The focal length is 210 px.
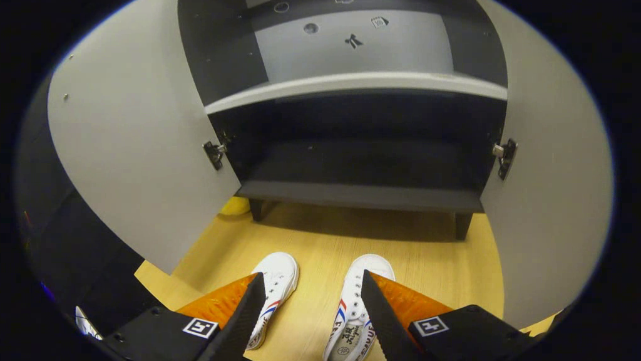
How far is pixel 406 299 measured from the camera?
93mm

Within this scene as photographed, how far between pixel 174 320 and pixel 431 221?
425 millimetres

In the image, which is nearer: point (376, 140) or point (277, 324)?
point (277, 324)

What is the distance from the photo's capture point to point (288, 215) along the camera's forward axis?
16.93 inches

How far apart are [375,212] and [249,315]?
0.354 m

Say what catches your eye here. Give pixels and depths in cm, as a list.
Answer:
- shoe cabinet (362, 194): 30.1 cm

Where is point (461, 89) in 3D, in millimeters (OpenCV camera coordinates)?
(164, -123, 167)

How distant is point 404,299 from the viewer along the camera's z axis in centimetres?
9.4

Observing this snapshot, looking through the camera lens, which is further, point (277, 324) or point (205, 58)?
point (205, 58)

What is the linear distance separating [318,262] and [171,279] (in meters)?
0.328

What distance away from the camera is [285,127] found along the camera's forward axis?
535 mm

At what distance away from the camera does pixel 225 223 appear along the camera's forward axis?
0.428 m

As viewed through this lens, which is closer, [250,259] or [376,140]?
[250,259]

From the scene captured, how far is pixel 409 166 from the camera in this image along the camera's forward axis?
0.344m

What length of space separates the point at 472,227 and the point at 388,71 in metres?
0.447

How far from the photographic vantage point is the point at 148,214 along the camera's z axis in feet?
0.617

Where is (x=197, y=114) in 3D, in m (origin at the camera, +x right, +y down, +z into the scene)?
(-0.197, -0.126, 0.265)

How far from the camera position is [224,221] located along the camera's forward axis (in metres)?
0.435
